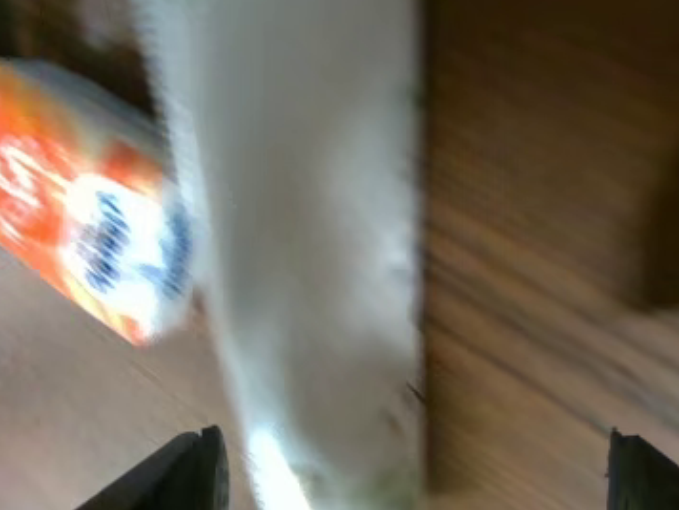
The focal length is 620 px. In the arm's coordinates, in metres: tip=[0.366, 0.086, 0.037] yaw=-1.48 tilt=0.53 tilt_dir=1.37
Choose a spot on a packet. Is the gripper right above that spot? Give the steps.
Packet: pixel (73, 191)
Where the gripper would land: (505, 354)
Gap right in the image ≈ -0.103 m
Gap up in the image ≈ 0.029 m
Image right, in the arm's axes = (cos(yaw), sin(yaw)) = (cos(-1.48), sin(-1.48)) = (0.091, -0.996)
Image up, in the arm's axes = (-sin(yaw), cos(yaw)) = (0.996, 0.091)
Move = gap right * image right + gap up * image up = -0.103 * (0.091, -0.996) + 0.029 * (0.996, 0.091) = (0.020, 0.105) m
New position = tip + move = (0.366, 0.086) + (0.020, 0.105) = (0.386, 0.191) m
Distance to move = sqrt(0.020^2 + 0.105^2) = 0.107 m
Lined up (within 0.02 m)? 0.107 >= 0.02, so no
